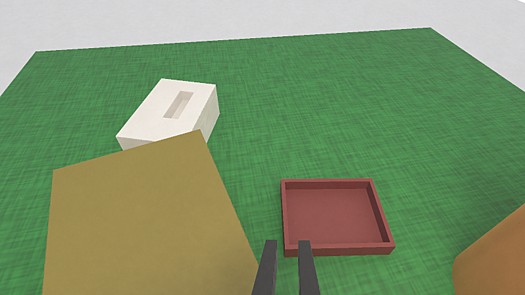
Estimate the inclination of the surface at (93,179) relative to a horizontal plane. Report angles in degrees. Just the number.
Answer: 0
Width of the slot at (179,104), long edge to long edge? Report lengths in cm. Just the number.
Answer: 2
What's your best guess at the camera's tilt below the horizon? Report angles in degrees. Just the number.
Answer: 47
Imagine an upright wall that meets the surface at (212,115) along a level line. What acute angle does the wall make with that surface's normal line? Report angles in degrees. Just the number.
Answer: 90
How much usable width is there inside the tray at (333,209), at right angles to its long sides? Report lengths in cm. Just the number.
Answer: 8
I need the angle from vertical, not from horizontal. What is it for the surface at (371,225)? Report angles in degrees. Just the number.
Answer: 90
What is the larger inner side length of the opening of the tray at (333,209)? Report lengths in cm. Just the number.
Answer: 11
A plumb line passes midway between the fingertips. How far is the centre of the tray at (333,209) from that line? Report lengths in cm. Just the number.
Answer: 13
